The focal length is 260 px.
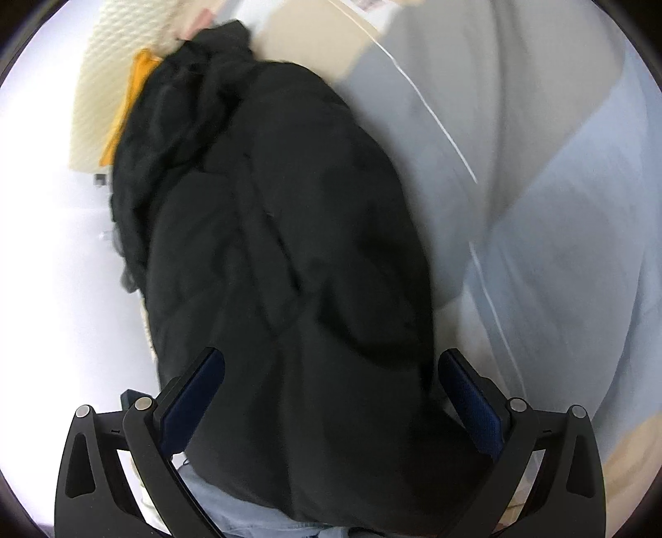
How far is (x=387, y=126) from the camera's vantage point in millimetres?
123

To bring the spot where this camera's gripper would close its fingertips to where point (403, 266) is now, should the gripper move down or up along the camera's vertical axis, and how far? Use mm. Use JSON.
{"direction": "up", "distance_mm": 41}

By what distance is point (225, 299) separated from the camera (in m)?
0.158

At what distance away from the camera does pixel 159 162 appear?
22.6cm

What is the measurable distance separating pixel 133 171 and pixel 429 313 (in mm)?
377

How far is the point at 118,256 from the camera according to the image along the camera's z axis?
126.9 cm

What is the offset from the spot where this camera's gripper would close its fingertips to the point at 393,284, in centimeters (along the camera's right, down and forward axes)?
(2.9, -3.2, -1.5)

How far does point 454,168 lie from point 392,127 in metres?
0.044

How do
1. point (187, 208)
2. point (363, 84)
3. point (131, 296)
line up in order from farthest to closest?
1. point (131, 296)
2. point (187, 208)
3. point (363, 84)

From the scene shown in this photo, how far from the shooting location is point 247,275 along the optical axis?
0.156m

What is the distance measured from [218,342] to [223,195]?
0.115m

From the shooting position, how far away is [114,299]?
116.2 cm

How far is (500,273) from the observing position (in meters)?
0.091

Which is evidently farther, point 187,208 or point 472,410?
point 187,208

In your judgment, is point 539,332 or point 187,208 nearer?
point 539,332

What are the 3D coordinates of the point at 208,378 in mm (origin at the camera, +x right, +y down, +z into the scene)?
(-50, 43, 92)

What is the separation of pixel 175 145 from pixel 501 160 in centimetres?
28.7

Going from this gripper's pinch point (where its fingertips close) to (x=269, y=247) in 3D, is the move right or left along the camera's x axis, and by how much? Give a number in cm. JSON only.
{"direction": "left", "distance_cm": 3.7}

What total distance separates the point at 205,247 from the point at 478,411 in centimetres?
19.3

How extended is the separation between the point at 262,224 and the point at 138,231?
27.9cm

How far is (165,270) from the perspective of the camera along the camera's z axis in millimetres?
196

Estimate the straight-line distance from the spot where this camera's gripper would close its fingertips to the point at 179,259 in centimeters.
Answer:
14.5

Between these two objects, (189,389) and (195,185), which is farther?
(195,185)

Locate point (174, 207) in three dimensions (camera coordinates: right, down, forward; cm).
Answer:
(-14.7, -6.5, 20.5)

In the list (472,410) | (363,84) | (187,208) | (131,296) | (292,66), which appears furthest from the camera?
(131,296)

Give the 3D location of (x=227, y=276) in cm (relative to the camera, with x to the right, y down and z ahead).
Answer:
(-6.8, 0.0, 16.1)

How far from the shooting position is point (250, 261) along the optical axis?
0.513ft
